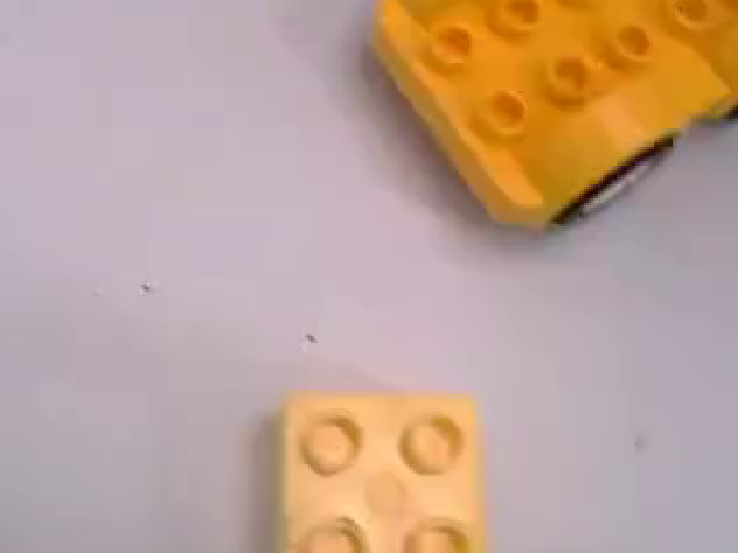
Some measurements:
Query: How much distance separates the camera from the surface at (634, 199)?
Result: 193 mm
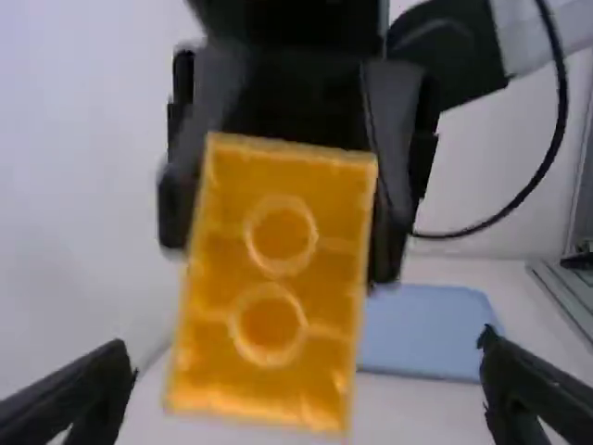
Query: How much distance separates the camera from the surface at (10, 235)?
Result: 391 mm
